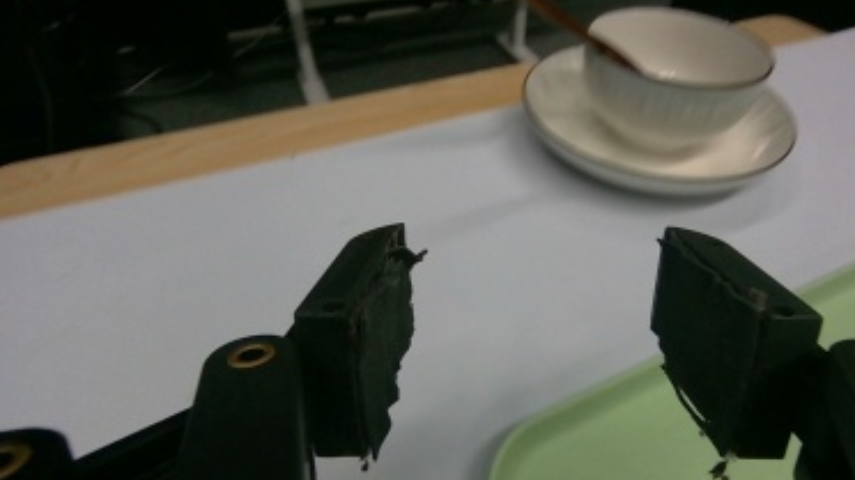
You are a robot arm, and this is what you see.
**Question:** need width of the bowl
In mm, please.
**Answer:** 101 mm

